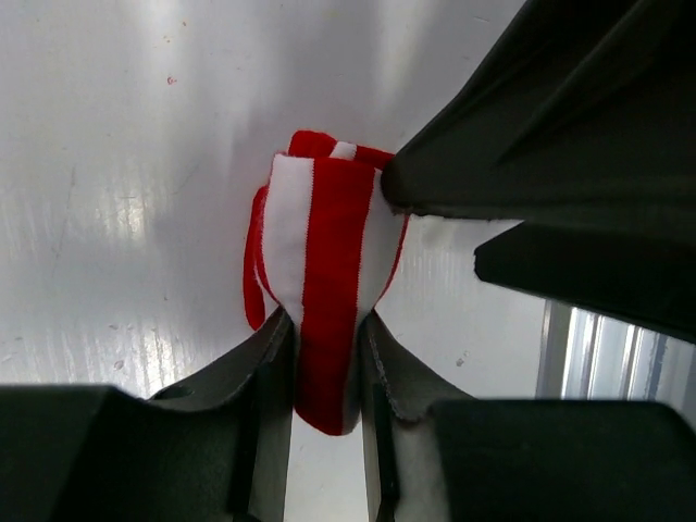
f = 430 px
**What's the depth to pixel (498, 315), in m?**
0.195 m

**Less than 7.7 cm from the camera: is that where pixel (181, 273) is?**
No

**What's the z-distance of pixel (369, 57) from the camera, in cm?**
15.1 cm

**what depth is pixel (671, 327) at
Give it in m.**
0.109 m

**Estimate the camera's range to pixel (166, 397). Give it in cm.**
7.0 cm

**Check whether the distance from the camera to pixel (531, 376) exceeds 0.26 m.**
No

